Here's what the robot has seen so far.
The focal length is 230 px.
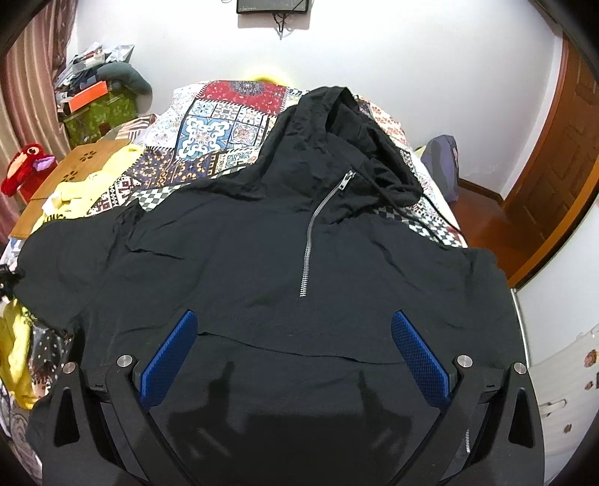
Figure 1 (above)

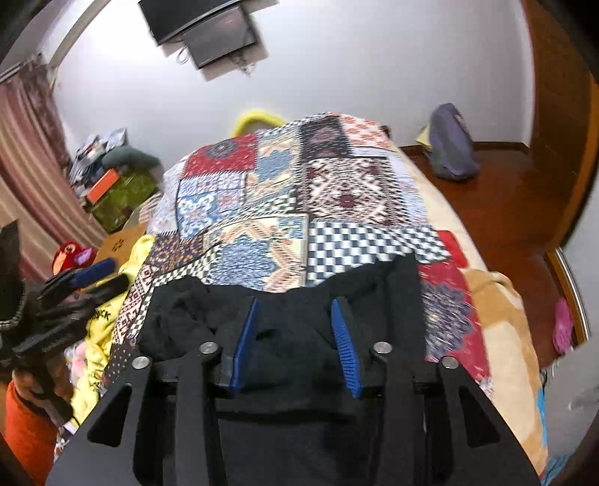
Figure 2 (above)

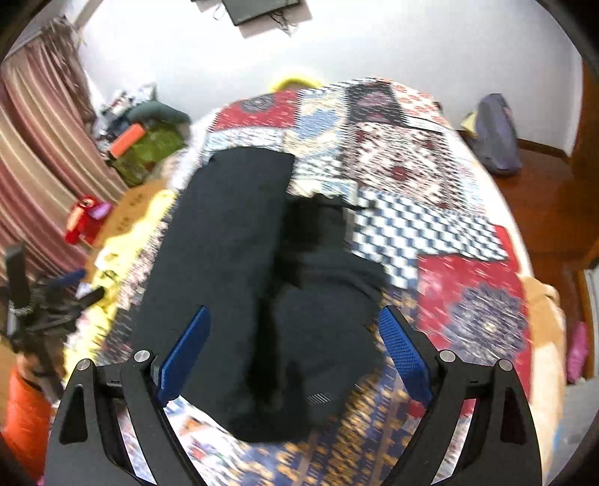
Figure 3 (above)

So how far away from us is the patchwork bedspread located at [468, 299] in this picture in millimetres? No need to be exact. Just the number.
210
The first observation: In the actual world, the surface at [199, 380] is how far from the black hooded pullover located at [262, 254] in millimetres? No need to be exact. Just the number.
152
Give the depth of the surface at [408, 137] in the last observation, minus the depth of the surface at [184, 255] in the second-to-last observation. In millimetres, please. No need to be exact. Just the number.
-142
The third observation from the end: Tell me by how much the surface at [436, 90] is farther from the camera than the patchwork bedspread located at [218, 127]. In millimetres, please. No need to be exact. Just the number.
469
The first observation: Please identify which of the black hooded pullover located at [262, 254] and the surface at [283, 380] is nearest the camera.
surface at [283, 380]
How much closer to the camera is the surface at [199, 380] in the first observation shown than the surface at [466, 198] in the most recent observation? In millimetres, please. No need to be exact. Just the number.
173
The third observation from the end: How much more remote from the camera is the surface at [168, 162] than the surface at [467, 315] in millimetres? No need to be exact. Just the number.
259
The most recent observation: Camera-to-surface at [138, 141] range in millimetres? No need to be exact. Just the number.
1192
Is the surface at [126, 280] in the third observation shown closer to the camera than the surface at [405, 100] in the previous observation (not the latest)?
yep
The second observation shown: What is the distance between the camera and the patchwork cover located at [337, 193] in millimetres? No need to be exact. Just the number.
509
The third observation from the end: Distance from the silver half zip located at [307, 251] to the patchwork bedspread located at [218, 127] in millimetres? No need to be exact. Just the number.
450
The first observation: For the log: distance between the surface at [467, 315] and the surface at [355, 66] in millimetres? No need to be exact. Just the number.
1408
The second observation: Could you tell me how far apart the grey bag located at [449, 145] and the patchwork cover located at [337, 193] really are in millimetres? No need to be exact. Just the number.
1043
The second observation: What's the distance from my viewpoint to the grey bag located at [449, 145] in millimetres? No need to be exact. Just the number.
989
